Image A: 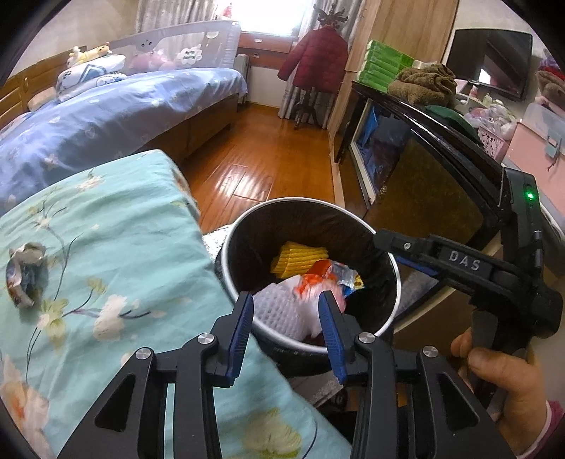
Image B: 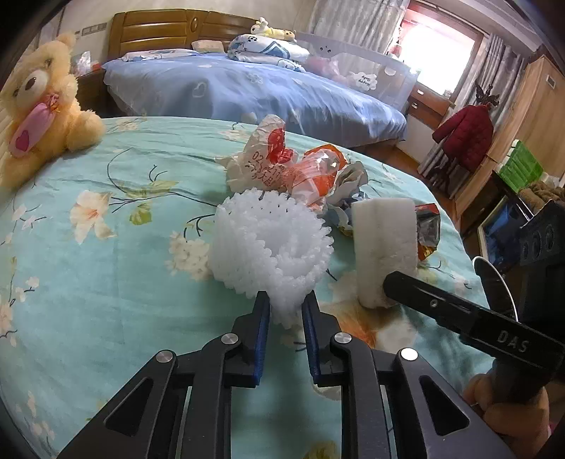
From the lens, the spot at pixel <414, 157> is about 206.9 centimeters away.
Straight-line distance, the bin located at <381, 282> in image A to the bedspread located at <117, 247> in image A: 28.1 centimeters.
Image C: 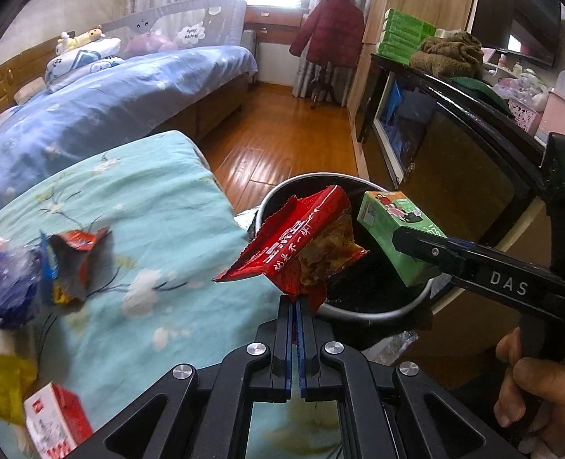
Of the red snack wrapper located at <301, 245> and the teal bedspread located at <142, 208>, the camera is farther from the teal bedspread.
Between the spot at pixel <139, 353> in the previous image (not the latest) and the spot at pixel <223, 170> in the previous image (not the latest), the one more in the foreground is the spot at pixel <139, 353> in the previous image (not the latest).
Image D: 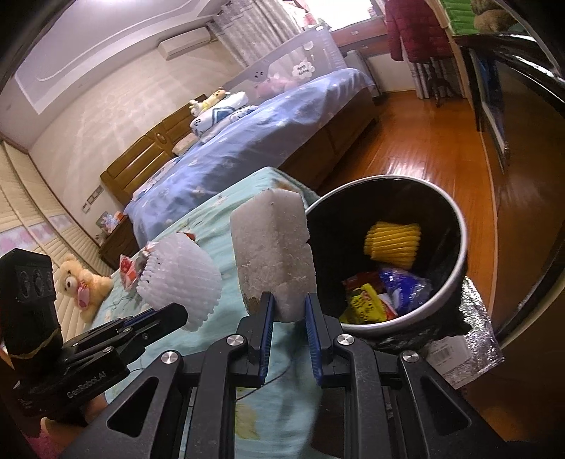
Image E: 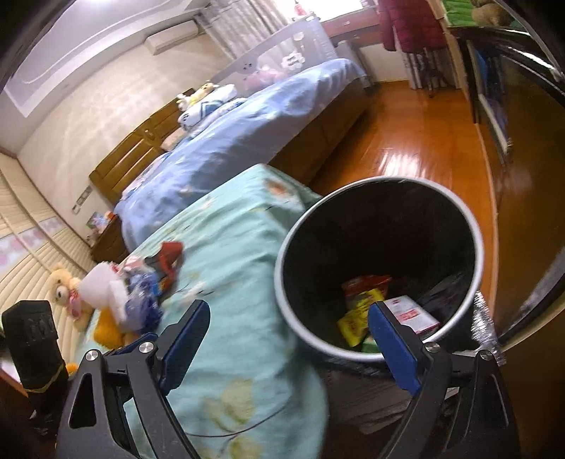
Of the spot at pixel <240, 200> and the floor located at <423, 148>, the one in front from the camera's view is the spot at pixel <240, 200>.
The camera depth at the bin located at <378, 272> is 28.7 centimeters.
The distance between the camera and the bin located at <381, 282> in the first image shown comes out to 23.9 centimeters.
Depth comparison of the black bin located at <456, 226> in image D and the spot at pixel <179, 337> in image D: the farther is the spot at pixel <179, 337> in image D.
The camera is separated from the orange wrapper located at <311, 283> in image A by 23.8 centimeters.
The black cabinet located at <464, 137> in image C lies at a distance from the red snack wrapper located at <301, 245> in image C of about 57.1 centimeters.
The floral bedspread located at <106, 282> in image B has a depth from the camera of 11.8 centimeters.
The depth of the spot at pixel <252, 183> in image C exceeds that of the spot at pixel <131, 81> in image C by 56.5 centimeters.
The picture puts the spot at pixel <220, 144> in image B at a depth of 26.8 centimeters.
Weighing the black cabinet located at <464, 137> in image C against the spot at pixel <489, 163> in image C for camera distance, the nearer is the spot at pixel <489, 163> in image C.
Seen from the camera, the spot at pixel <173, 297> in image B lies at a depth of 13.1 centimeters.
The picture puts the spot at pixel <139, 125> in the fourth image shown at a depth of 179.8 centimeters.
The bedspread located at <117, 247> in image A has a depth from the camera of 15.2 centimeters.
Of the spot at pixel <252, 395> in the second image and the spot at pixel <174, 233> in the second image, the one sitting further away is the spot at pixel <174, 233> in the second image.
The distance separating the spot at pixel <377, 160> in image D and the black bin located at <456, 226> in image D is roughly 107.4 centimeters.
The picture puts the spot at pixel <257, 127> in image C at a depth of 142.2 centimeters.
